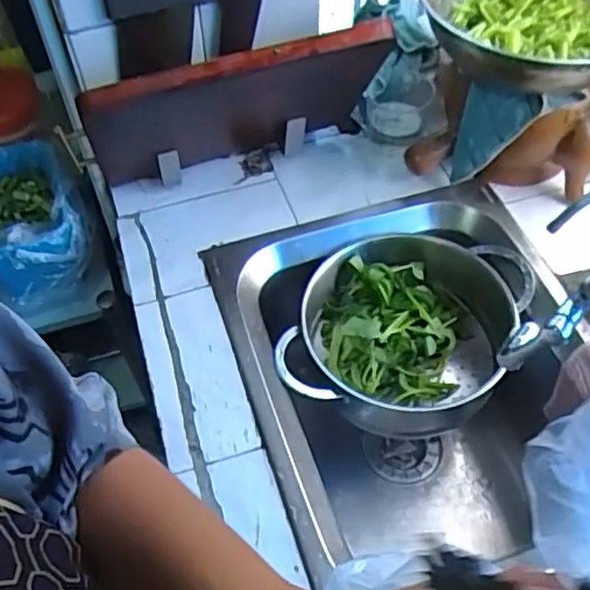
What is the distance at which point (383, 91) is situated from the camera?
35.42 inches

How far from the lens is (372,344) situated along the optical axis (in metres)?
0.80

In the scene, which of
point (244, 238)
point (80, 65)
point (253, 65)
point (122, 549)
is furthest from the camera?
point (244, 238)

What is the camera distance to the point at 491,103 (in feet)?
2.54

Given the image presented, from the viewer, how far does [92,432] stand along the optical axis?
13.29 inches

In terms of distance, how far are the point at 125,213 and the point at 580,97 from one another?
0.57m

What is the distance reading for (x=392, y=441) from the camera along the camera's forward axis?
77.2cm

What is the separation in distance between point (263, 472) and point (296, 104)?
44.3 centimetres

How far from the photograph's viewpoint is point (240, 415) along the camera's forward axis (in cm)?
70.0

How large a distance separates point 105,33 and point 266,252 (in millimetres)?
310

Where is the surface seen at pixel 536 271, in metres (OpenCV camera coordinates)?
(0.300, -0.029, 0.814)

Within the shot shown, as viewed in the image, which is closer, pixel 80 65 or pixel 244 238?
pixel 80 65

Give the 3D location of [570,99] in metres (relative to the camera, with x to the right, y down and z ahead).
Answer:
(0.310, -0.220, 0.746)

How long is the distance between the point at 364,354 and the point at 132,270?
1.021 feet

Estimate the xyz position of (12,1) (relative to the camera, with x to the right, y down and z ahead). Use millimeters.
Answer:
(-325, -338, 737)

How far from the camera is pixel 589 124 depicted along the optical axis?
77.4 cm

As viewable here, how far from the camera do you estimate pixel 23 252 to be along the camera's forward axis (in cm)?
85.2

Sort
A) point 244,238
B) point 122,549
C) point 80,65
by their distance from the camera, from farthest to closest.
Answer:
point 244,238, point 80,65, point 122,549

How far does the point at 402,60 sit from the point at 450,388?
0.45 m

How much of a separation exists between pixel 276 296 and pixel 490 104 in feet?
1.12

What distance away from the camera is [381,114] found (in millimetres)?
867

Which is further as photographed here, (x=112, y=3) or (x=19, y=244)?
(x=19, y=244)
